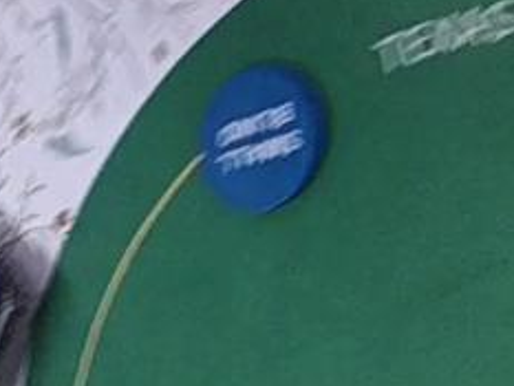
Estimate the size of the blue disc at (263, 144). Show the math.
True span ≈ 4.8 cm
Opposite edges: (263, 67), (263, 212)
Span in pixels = 212 - 67 = 145 px
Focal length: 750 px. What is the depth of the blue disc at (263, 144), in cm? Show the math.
Depth = focal length × true span / span in pixels = 750 × 4.8 / 145 = 24.8 cm
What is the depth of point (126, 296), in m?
0.29
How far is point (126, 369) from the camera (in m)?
0.28
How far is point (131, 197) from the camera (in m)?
0.29
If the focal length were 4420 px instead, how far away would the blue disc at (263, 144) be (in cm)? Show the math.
Depth = focal length × true span / span in pixels = 4420 × 4.8 / 145 = 146.3 cm
